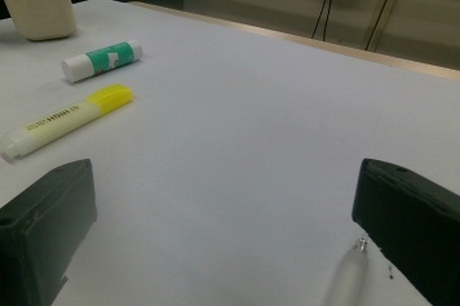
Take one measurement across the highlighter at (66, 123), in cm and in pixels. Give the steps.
True span ≈ 2.0 cm
Endpoints: (60, 111), (70, 132)
Apparent span = √((70 − 60)² + (132 − 111)²) = 23 px
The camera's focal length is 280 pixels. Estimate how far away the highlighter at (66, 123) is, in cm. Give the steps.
Depth = focal length × true span / apparent span = 280 × 2.0 / 23 = 24.3 cm
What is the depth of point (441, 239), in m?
0.06
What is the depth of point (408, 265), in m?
0.07
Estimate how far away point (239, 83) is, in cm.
31.5
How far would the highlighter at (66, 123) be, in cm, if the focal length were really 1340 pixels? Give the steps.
Depth = focal length × true span / apparent span = 1340 × 2.0 / 23 = 116.5 cm
